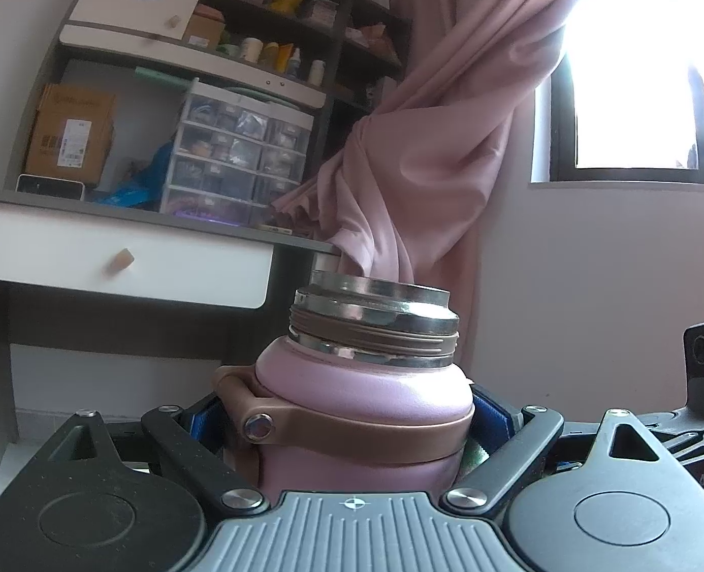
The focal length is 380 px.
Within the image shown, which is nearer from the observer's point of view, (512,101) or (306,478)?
(306,478)

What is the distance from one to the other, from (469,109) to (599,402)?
30.69 inches

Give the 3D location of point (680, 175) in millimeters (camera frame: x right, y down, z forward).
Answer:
(738, -256, 603)

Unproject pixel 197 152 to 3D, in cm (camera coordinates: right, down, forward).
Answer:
(-42.2, -36.4, 94.4)

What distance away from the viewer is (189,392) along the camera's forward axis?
126.5 centimetres

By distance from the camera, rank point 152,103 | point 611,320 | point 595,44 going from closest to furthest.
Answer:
point 611,320 < point 595,44 < point 152,103

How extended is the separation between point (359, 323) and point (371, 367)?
1.2 centimetres

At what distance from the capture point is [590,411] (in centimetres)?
70.0

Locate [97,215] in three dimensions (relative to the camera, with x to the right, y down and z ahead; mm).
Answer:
(-445, -123, 556)

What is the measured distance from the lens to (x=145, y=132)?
1.084 metres

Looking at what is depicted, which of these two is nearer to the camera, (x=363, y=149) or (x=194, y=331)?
(x=363, y=149)

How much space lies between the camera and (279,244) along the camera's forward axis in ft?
2.515

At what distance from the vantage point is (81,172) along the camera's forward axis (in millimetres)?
873

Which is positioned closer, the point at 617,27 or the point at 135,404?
the point at 617,27

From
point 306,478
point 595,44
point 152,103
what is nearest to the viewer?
point 306,478

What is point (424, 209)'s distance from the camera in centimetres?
94.2

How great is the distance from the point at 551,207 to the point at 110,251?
0.947m

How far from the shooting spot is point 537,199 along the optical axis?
85.9 cm

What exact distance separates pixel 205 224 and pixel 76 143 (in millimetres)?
634

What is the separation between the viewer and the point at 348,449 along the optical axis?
88 millimetres

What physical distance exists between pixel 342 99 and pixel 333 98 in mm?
38

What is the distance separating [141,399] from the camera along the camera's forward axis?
3.842 feet

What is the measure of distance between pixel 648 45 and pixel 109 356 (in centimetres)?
192.0
